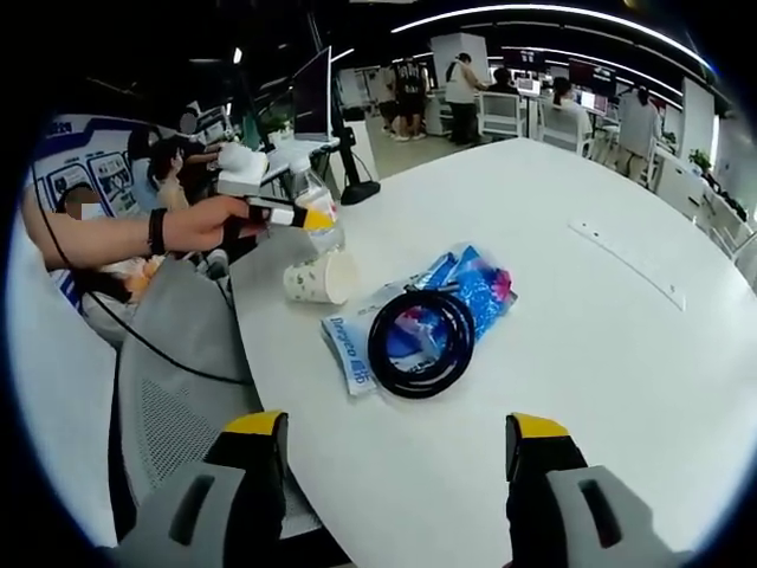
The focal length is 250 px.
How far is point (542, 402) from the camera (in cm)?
20.4
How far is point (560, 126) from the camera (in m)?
1.57
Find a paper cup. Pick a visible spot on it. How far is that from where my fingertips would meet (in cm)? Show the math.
Where the fingertips would meet: pixel (410, 399), depth ≈ 12.8 cm
Paper cup: pixel (324, 278), depth ≈ 30.2 cm
Ahead = object depth - fingertip depth = 30.2 - 12.8 = 17.4 cm
Right of the fingertips ≈ -9.2 cm
Down from the fingertips ≈ -7.9 cm
Straight-line distance = sqrt(ahead^2 + right^2 + down^2) = sqrt(17.4^2 + (-9.2)^2 + (-7.9)^2) = 21.2 cm
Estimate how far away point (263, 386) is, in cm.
27.7
